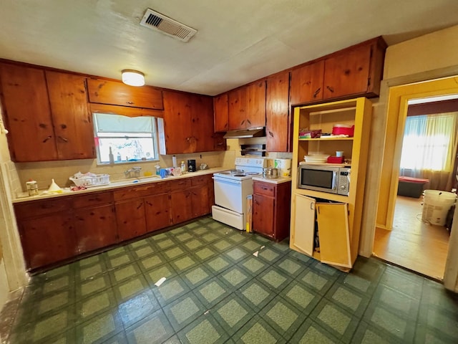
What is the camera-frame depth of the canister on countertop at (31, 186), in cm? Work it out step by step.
Edge pixels: (31, 179), (31, 196)
True span across the view ≈ 20.3 cm
Span in pixels = 196 − 179 = 17 px
Focal length ≈ 190 px
Depth = focal length × true span / span in pixels = 190 × 20.3 / 17 = 226.9 cm
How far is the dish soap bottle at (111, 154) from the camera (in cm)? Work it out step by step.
Edge pixels: (110, 146), (111, 163)
True span across the view ≈ 29.6 cm
Span in pixels = √((111 − 110)² + (163 − 146)²) = 17 px
Depth = focal length × true span / span in pixels = 190 × 29.6 / 17 = 330.8 cm
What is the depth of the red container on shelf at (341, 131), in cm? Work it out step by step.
Edge pixels: (332, 130), (354, 131)
True span across the view ≈ 25.5 cm
Span in pixels = √((354 − 332)² + (131 − 130)²) = 22 px
Depth = focal length × true span / span in pixels = 190 × 25.5 / 22 = 220.2 cm
